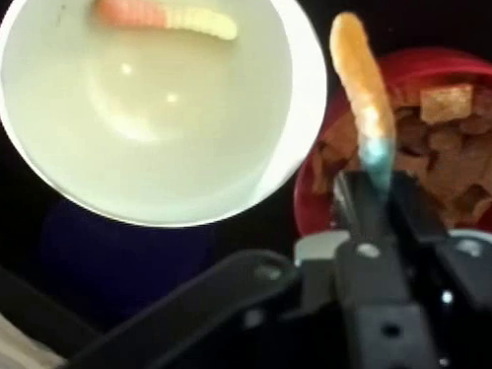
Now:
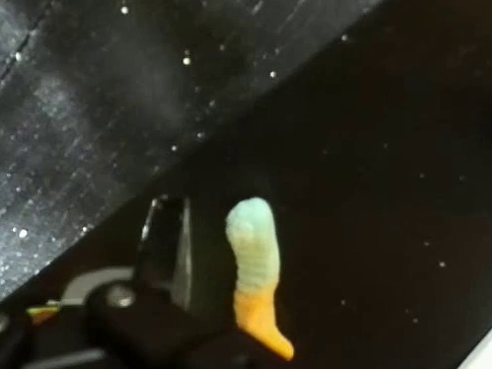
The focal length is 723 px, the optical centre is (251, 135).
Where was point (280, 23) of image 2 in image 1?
out of view
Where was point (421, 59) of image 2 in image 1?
out of view
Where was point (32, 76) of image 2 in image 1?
out of view
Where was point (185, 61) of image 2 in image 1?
out of view
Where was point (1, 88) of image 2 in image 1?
out of view
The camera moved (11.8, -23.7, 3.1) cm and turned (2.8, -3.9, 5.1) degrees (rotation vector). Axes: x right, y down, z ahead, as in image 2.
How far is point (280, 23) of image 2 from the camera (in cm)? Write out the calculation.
In image 1: out of view, so can't triangulate
Depth ≈ 16.0 cm
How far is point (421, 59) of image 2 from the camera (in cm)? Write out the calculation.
In image 1: out of view, so can't triangulate
Depth ≈ 16.4 cm
